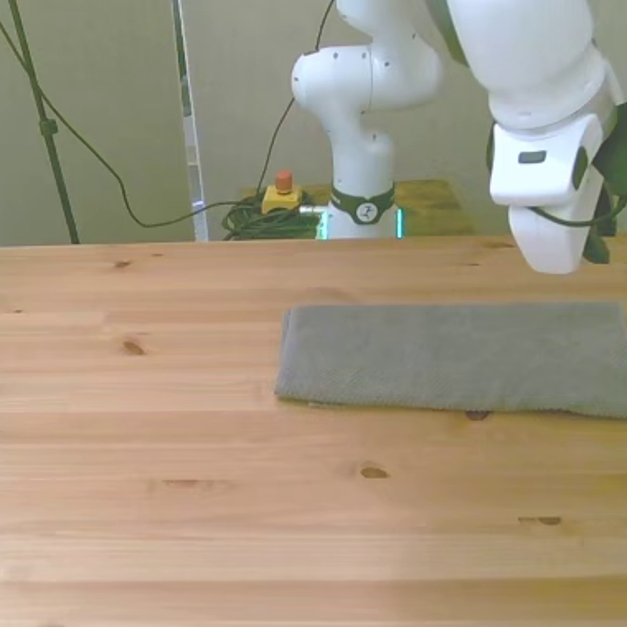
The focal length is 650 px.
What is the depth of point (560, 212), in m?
0.503
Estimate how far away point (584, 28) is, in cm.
44.8
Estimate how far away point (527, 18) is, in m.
0.429
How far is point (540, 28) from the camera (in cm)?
43.3
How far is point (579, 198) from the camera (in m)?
0.541
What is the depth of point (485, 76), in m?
0.480
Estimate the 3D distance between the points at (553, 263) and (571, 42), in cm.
17.6
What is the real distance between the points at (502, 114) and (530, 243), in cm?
10.6
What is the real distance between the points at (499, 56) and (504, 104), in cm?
5.3
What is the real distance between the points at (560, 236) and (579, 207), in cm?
5.0
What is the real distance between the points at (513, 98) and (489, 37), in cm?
5.9
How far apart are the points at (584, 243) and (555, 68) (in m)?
0.222
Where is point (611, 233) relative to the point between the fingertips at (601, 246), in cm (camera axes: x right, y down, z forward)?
0.7, -1.3, -0.6
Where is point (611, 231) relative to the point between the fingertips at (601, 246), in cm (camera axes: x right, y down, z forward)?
0.6, -1.4, -0.8
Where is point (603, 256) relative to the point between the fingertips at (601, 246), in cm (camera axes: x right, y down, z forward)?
-0.9, 1.1, -2.0
